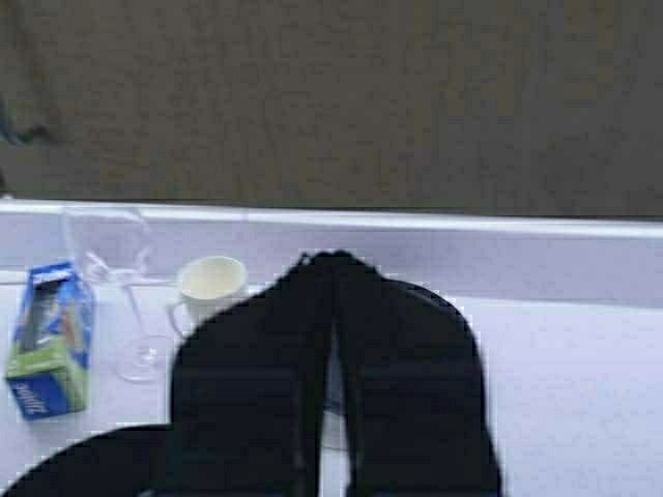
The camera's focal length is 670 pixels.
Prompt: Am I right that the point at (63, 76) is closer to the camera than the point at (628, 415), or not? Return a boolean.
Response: True

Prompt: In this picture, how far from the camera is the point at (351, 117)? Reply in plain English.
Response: Looks like 33.2cm.

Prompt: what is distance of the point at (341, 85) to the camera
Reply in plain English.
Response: The camera is 32.4cm from the point at (341, 85).

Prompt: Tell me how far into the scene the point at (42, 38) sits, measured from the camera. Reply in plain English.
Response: 32.4cm.

